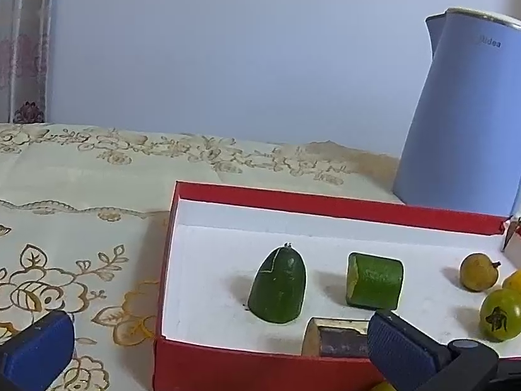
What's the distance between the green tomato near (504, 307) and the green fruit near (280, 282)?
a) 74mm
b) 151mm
b) 151mm
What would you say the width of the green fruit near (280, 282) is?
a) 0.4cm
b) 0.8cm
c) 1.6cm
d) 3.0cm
d) 3.0cm
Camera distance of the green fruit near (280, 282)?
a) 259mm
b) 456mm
a) 259mm
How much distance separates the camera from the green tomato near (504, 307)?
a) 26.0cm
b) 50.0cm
a) 26.0cm
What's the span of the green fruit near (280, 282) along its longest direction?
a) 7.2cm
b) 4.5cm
b) 4.5cm
